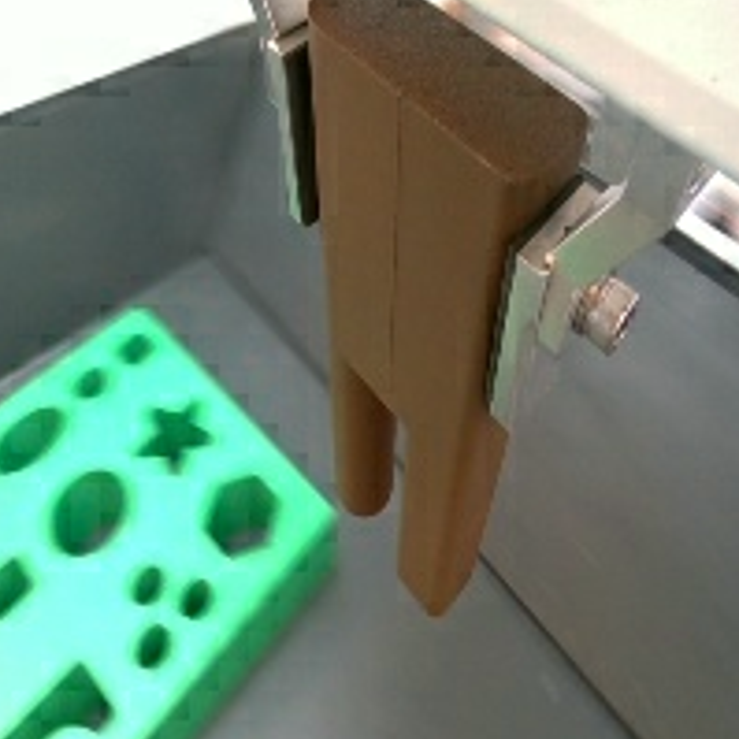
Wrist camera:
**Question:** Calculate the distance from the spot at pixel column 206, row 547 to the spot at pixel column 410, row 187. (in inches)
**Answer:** Somewhere around 12.1in.

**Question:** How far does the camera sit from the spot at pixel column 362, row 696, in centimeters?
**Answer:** 37.9cm.

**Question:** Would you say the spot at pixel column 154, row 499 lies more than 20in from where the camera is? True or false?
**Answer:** false

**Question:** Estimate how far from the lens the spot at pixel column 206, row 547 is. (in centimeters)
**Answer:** I'd say 37.7cm.

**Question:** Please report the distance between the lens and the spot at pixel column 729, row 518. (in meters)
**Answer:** Depth: 0.346m.

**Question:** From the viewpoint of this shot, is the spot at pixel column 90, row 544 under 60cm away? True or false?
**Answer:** true

